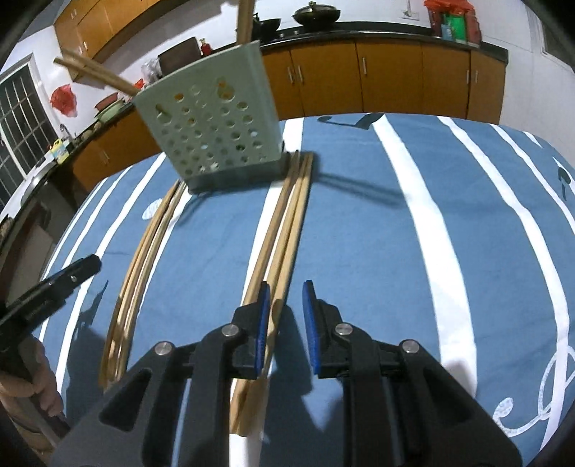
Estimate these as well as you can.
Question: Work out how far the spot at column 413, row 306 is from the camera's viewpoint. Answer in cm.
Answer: Around 11.9 centimeters.

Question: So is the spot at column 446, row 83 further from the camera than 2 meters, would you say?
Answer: No.

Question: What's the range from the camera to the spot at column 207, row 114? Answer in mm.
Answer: Around 172 millimeters.

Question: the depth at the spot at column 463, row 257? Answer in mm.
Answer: Around 127 millimeters.

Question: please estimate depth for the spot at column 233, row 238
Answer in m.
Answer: Around 0.192 meters.

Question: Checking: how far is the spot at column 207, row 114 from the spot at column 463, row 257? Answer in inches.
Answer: Around 9.8 inches.

